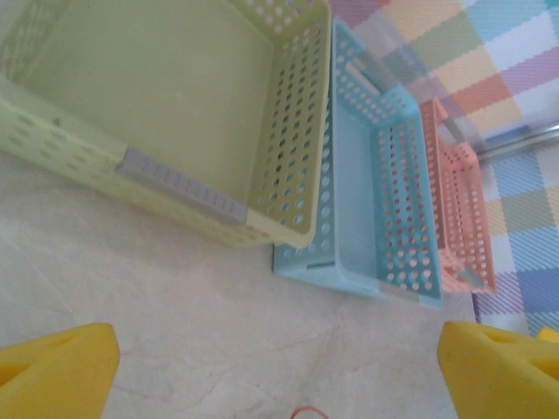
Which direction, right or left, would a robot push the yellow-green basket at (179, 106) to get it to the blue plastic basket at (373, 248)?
right
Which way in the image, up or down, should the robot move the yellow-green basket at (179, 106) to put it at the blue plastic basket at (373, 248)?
down
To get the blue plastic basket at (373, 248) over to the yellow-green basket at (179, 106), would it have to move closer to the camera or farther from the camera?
closer
